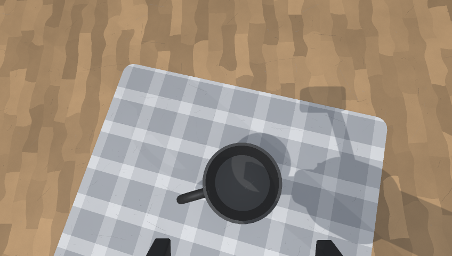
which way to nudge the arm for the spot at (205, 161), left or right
Left.
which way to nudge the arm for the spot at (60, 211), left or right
Left.
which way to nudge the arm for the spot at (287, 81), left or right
Right.
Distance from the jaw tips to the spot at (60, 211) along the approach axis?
~0.185 meters.
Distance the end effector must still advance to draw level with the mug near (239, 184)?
~0.179 meters.
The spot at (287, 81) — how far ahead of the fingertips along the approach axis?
~0.238 meters.
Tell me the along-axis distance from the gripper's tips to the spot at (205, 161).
~0.198 meters.
